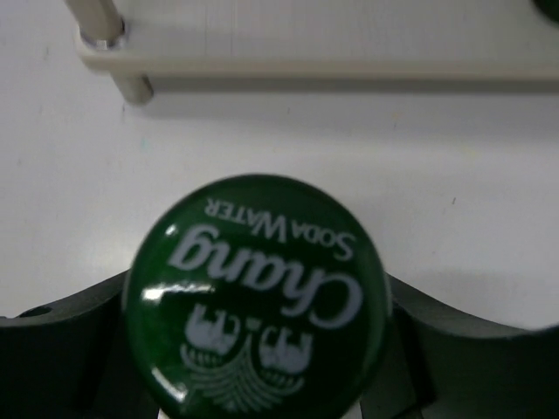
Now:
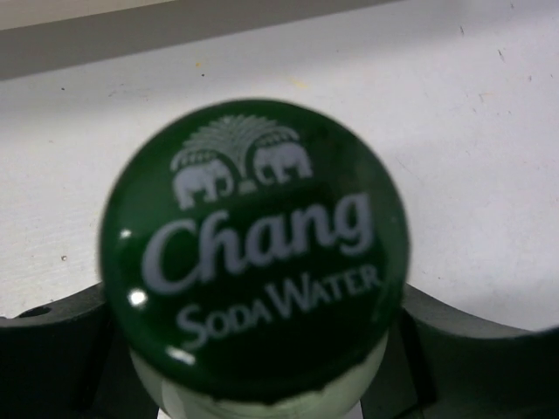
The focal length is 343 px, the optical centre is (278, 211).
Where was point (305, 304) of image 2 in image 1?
moved
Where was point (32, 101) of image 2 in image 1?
[260, 114]
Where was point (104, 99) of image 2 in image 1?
[312, 125]
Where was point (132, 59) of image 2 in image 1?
[337, 95]
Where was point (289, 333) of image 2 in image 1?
moved
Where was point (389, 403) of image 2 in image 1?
on the gripper
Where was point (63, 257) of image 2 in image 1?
hidden
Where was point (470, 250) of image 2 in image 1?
out of view
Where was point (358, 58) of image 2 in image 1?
[521, 137]
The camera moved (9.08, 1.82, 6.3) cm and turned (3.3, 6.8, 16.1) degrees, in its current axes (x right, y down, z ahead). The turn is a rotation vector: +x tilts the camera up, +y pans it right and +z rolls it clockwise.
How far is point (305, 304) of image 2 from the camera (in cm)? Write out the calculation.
Match in image 1: it moved, so can't triangulate
Depth ≈ 7.0 cm
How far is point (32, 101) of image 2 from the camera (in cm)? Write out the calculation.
Match in image 1: (260, 114)
Lens distortion: small
With the camera's turn undone = (260, 114) rotated by (-3.3, -6.8, -16.1) degrees = (196, 148)
Disparity in x = 196 - 32 = 164 px
Pixels from centre = 196 - 278 = -82 px
Depth = (focal length * move right - pixels from centre * move ahead) / disparity = (343 * 9.08 - (-82) * 6.3) / 164 = (3114.44 - (-516.6)) / 164 = 3631.04 / 164 = 22.1 cm
